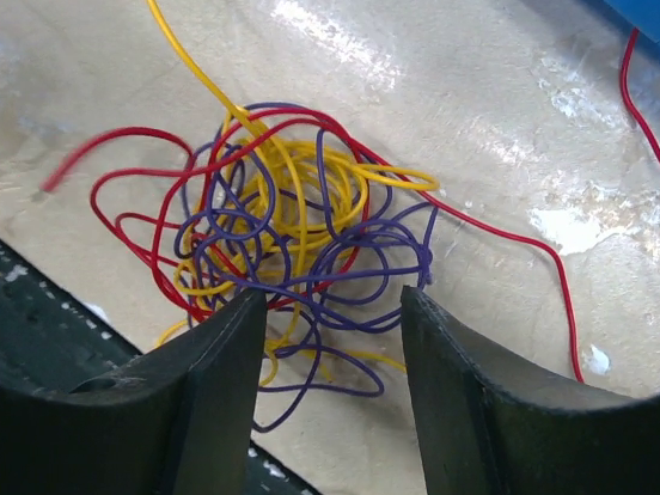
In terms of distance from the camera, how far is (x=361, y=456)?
18.6cm

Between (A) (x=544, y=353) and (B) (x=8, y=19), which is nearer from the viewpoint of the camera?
(A) (x=544, y=353)

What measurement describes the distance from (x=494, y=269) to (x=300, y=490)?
0.385ft

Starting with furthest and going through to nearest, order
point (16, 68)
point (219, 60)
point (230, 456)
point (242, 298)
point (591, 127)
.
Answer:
point (16, 68), point (219, 60), point (591, 127), point (242, 298), point (230, 456)

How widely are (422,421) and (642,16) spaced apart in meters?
0.12

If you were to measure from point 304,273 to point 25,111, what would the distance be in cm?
14.8

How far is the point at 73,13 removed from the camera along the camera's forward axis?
0.656ft

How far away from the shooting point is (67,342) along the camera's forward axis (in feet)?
0.69

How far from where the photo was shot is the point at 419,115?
172mm

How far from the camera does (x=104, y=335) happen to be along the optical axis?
0.674ft

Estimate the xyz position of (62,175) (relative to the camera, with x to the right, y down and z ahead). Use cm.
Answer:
(-11.8, -3.2, 20.7)

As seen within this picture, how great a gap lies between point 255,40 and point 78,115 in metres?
0.09

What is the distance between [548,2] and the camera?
16.0 centimetres

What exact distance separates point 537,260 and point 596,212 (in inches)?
1.01

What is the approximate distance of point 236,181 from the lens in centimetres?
18.8

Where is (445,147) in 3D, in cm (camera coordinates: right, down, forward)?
(4.2, -3.7, 17.1)

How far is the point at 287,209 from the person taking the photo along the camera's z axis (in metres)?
0.18

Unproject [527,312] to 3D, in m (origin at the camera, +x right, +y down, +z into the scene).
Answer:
(0.072, 0.024, 0.169)

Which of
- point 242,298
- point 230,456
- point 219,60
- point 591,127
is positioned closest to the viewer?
point 230,456

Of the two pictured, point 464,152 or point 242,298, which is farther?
point 464,152

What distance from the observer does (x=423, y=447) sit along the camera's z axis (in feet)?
0.36

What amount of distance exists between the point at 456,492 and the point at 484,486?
0.02 metres
